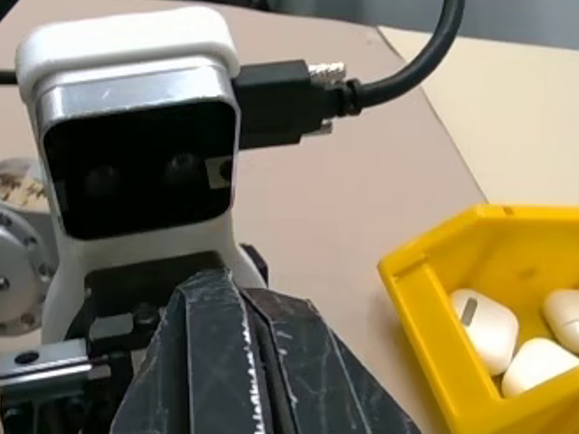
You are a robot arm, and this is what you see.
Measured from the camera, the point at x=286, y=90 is 16.3 cm away.
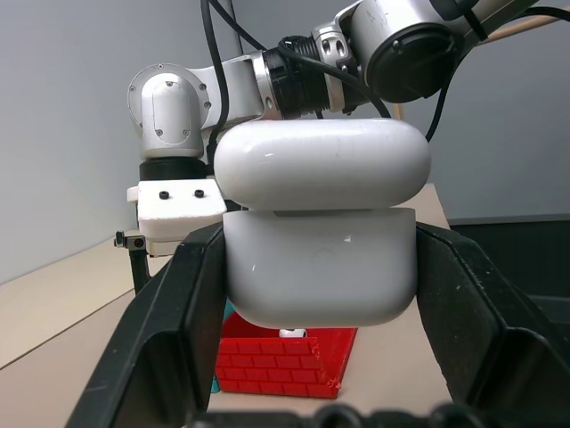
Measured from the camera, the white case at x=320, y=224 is 8.5 cm away.
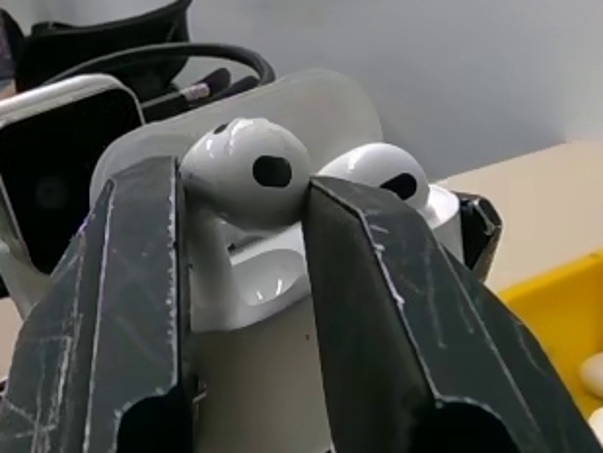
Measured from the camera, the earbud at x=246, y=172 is 9.5 cm away.
